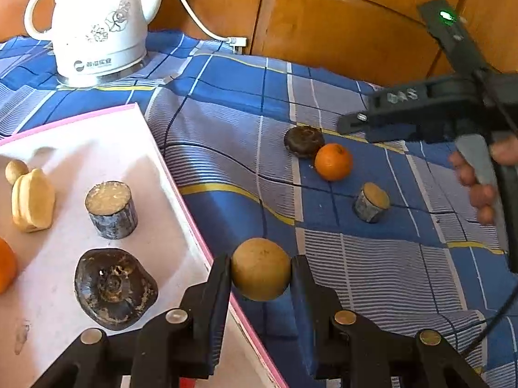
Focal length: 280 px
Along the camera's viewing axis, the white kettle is 27.0 centimeters out.
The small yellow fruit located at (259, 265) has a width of 2.4 centimeters.
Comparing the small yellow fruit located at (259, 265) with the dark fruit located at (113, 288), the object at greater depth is the dark fruit.
